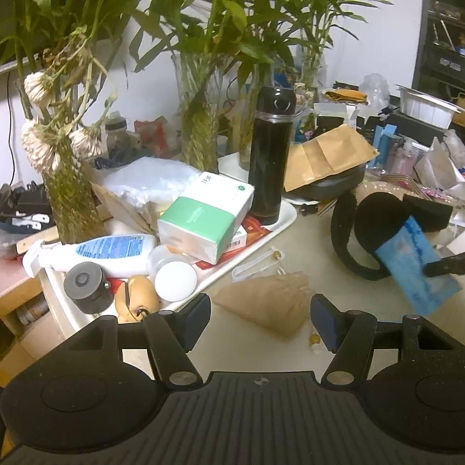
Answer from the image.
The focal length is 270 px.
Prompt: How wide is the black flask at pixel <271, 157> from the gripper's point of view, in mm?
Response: 62 millimeters

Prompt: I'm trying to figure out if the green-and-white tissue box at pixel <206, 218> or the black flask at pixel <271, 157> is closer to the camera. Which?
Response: the green-and-white tissue box

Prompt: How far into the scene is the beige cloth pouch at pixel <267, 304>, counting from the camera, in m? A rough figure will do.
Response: 0.33 meters

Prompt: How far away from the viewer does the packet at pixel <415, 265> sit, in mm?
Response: 314 millimeters

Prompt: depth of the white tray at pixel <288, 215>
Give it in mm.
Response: 504 millimeters

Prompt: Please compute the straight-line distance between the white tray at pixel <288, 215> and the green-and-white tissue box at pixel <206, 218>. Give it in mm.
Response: 204 millimeters

